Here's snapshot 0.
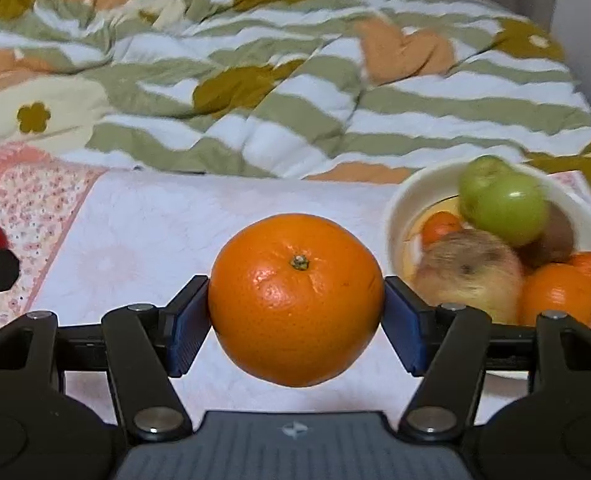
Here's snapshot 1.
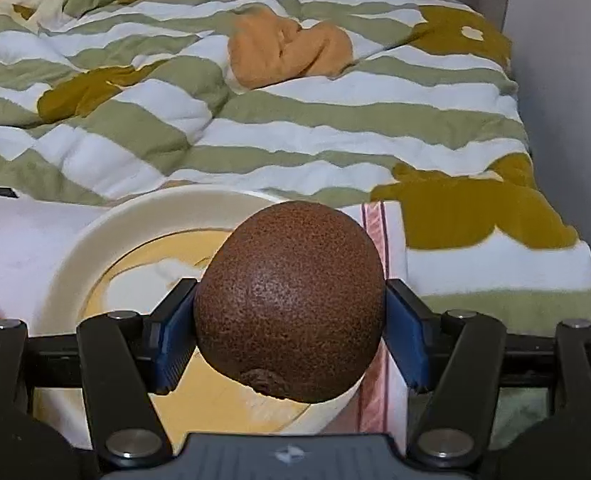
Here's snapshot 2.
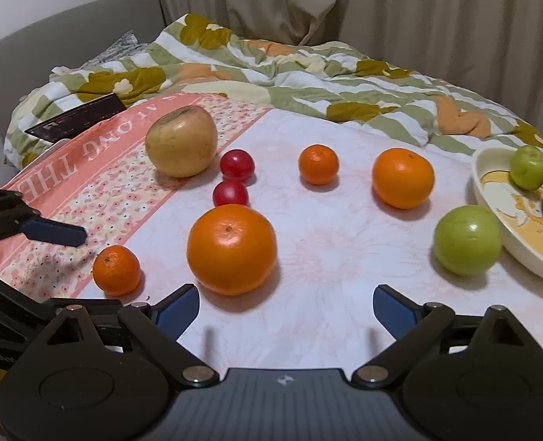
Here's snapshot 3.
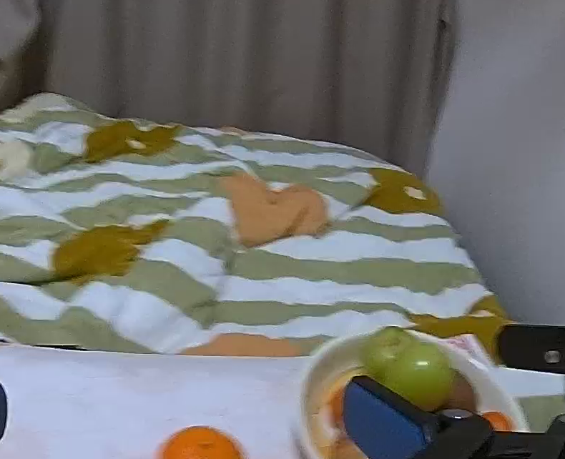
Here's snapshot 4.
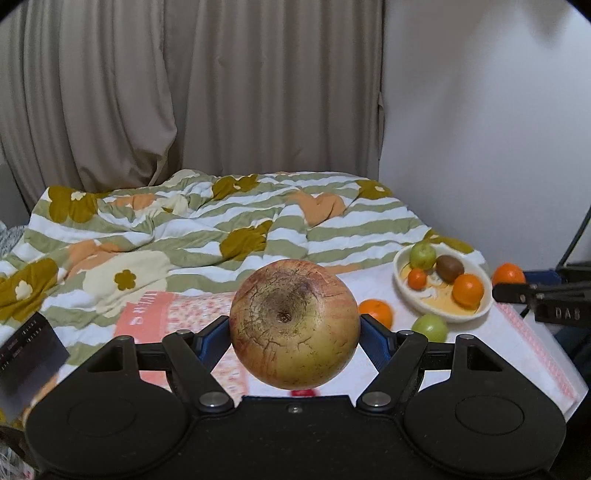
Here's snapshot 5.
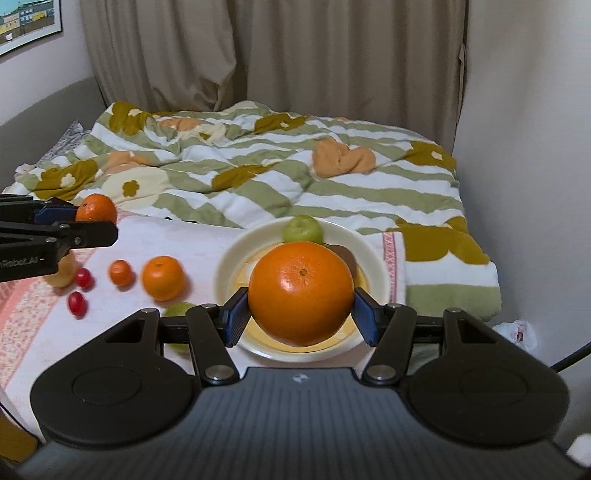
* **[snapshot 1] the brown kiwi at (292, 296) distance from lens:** 11.9 cm
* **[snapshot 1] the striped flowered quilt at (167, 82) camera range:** 74.3 cm
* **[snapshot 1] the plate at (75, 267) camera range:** 32.2 cm
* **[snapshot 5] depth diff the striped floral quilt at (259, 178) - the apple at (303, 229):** 42.5 cm
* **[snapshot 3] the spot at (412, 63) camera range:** 144.3 cm
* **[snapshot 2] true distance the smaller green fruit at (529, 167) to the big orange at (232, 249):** 32.5 cm
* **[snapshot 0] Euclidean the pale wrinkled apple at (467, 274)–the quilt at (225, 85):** 62.7 cm
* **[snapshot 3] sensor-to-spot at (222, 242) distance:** 88.4 cm
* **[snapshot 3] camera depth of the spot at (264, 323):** 76.9 cm
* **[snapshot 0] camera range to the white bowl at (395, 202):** 34.0 cm
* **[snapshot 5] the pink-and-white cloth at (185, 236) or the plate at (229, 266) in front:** The plate
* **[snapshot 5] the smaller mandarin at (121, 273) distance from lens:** 31.0 cm
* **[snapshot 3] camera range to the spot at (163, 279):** 74.1 cm
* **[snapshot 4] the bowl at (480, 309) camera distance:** 39.1 cm
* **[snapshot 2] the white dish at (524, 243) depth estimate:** 16.9 cm
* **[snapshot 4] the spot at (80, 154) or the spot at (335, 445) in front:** The spot at (335, 445)
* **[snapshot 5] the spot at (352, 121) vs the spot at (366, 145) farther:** The spot at (352, 121)
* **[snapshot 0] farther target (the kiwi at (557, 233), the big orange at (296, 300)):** The kiwi
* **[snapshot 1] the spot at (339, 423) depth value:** 29.0 cm
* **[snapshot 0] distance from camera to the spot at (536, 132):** 72.6 cm
